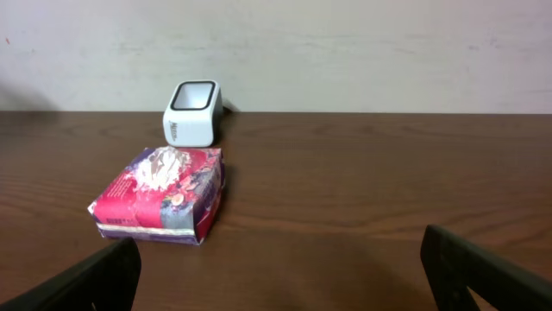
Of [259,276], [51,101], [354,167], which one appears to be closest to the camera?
[259,276]

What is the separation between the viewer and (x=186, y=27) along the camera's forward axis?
0.551 metres

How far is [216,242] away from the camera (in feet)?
1.031

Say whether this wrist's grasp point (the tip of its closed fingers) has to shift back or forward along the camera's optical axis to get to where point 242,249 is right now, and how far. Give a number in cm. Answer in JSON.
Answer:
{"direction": "forward", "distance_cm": 20.9}

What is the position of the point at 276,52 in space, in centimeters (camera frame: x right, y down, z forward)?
(0.6, -20.3, 55.7)

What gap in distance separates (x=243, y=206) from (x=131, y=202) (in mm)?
131

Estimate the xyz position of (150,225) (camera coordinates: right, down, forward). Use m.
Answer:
(-0.130, 0.076, 0.295)

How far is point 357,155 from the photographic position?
45.6 centimetres

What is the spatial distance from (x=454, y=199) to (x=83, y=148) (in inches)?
24.17

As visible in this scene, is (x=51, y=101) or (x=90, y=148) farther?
(x=51, y=101)

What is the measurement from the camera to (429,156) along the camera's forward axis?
1.450 feet

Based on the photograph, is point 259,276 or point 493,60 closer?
point 259,276

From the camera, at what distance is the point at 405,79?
55.5 centimetres

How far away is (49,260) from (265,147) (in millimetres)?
325

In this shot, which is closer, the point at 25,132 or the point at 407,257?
the point at 407,257

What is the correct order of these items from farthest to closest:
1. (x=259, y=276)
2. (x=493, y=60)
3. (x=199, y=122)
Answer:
(x=493, y=60) → (x=199, y=122) → (x=259, y=276)

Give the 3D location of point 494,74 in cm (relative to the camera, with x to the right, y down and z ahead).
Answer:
(42.4, -15.3, 53.1)

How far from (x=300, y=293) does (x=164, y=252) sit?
0.503ft

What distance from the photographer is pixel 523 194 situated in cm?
35.7

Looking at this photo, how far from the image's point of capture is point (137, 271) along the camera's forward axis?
9.4cm

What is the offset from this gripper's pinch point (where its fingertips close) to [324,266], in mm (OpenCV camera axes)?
(52, 77, 185)

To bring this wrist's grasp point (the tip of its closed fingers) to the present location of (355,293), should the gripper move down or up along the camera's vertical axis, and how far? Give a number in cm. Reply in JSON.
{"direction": "down", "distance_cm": 9.2}

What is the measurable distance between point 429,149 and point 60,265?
0.526m

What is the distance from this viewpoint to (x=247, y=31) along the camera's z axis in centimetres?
54.2

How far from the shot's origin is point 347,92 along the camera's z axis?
582mm

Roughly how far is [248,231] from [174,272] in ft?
0.290

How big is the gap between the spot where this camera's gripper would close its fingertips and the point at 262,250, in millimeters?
217
